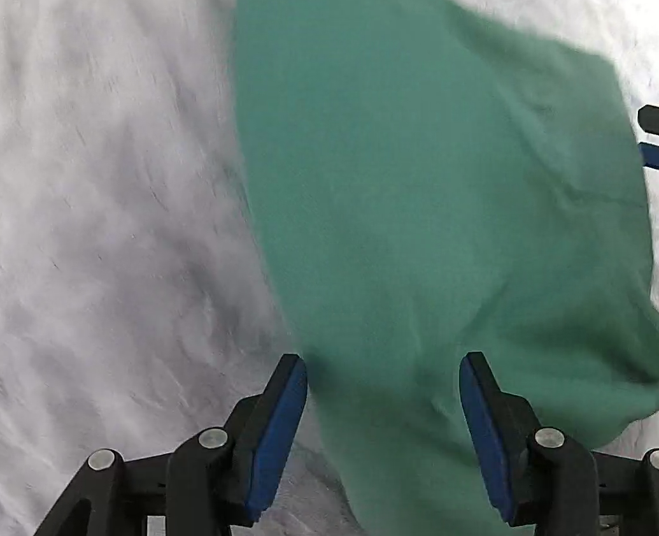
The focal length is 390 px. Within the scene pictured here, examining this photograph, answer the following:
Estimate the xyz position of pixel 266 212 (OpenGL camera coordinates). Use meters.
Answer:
(-0.029, 0.025, -0.174)

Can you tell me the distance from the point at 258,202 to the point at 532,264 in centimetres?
14.5

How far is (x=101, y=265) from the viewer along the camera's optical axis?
17.3 cm

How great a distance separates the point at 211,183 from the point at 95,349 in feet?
0.35

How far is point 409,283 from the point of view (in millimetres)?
167

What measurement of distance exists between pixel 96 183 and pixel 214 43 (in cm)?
11.6

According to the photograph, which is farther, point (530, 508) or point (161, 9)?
point (161, 9)

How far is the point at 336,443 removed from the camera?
0.17 m

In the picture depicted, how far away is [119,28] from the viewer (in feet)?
0.64

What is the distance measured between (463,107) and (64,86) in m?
0.24

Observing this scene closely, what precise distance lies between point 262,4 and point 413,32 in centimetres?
9.0

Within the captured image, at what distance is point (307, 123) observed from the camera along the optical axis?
17.6 centimetres

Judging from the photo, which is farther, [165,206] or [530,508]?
[165,206]

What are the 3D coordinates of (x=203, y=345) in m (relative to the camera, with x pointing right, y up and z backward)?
(-0.062, -0.037, -0.182)

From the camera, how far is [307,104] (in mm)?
178

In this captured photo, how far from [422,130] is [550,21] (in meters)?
0.32

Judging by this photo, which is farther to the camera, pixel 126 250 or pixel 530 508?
pixel 126 250

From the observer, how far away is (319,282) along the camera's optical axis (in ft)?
0.54

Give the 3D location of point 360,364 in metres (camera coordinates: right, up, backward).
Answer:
(0.012, -0.041, -0.163)

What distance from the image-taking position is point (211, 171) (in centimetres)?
20.3

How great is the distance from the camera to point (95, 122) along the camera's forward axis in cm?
18.4
